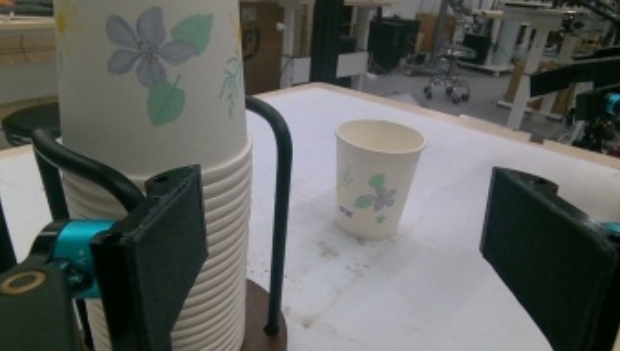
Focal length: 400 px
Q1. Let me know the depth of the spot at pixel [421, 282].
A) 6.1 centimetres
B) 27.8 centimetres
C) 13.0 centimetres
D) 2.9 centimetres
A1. B

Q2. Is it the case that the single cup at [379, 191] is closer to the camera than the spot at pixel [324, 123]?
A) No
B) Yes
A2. B

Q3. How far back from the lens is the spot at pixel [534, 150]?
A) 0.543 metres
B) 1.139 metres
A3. A

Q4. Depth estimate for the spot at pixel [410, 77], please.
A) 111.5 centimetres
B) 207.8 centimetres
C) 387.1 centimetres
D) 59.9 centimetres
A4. C

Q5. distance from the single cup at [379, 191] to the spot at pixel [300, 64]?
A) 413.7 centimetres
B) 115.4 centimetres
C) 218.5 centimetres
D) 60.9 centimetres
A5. C

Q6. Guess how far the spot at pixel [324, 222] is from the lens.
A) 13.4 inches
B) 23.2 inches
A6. A

